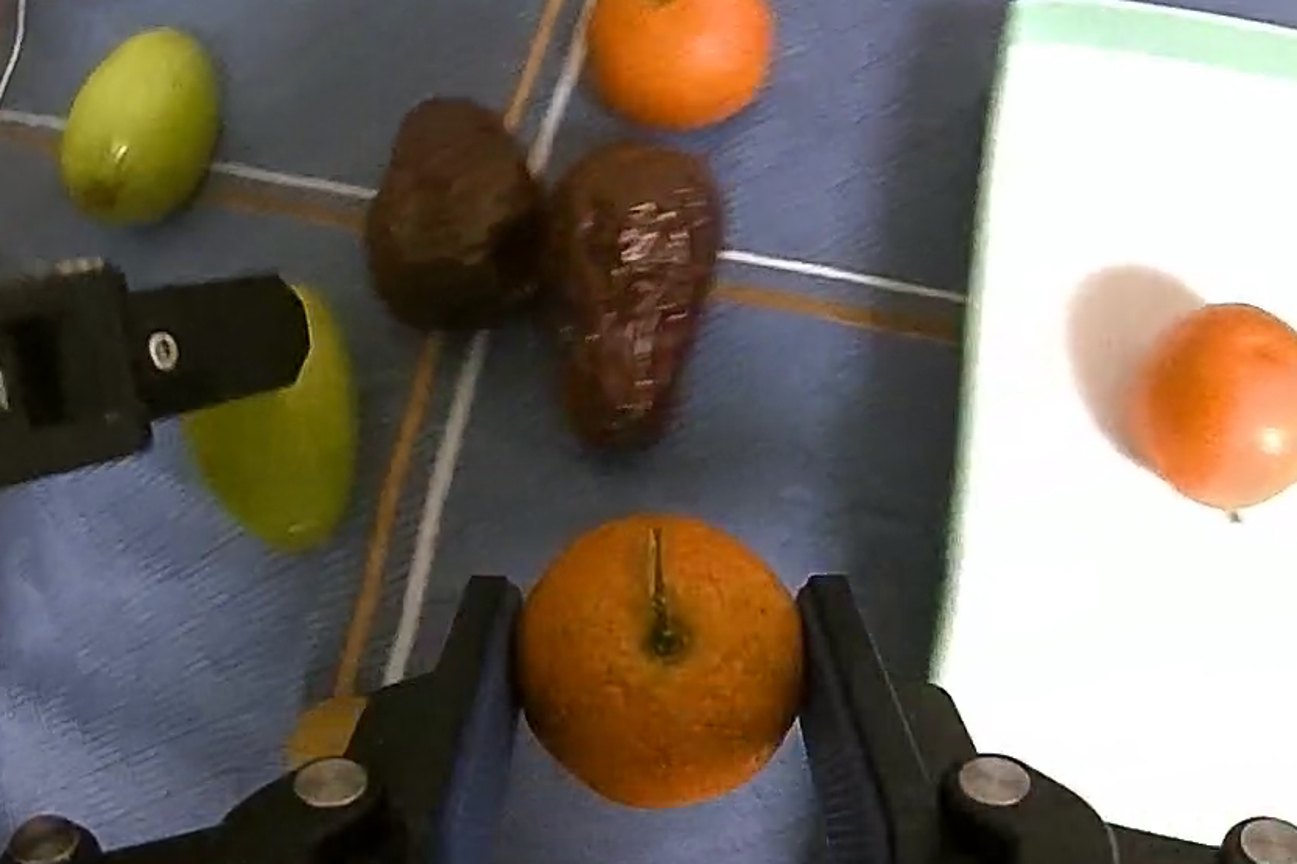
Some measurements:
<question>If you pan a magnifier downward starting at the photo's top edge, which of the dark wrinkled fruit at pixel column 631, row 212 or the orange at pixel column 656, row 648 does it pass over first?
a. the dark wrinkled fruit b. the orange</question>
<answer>a.</answer>
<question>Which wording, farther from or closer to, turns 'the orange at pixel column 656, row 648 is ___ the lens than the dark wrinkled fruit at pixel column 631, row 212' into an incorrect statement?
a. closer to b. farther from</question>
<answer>b.</answer>
